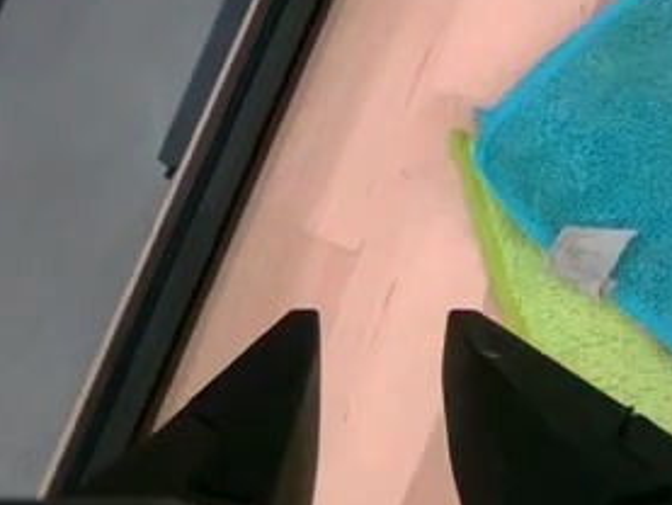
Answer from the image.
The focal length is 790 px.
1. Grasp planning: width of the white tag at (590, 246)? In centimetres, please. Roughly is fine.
2
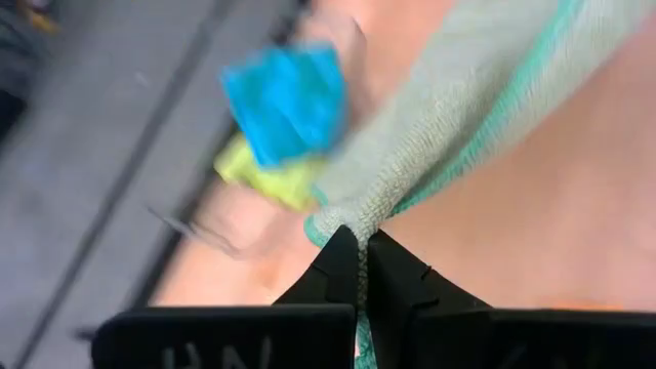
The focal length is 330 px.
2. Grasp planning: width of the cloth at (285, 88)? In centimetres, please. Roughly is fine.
14
